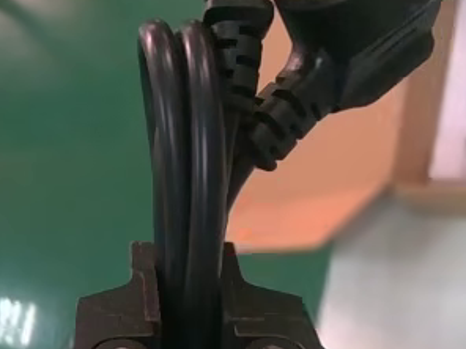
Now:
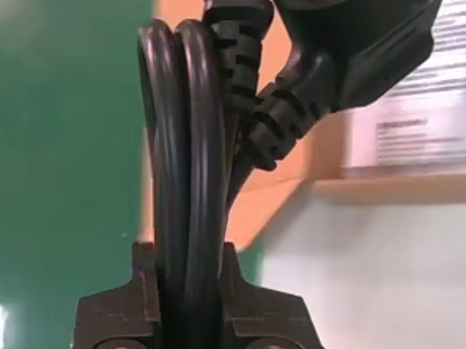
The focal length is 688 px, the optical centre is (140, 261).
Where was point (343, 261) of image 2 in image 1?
[417, 270]
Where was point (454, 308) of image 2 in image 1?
out of view
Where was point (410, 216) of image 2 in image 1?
out of view
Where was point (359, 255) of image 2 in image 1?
[430, 264]
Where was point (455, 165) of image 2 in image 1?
out of view
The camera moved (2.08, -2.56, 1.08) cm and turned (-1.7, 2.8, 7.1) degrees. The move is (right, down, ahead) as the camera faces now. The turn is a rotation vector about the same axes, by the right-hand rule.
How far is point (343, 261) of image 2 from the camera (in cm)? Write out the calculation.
Match in image 1: (417, 270)
Lens distortion: small
Without the rotation = (417, 270) rotated by (1.7, -2.8, -7.1) degrees = (377, 218)
Disparity in y = 218 - 261 = -43 px
Pixels from centre = 218 - 261 = -43 px
Depth = (focal length * move down - pixels from centre * move ahead) / disparity = (688 * (-2.56) - (-43) * 1.08) / (-43) = (-1761.28 - (-46.44)) / (-43) = -1714.84 / (-43) = 39.9 cm
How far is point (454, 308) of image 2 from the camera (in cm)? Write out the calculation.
Match in image 1: out of view, so can't triangulate
Depth by eye ~ 35.7 cm
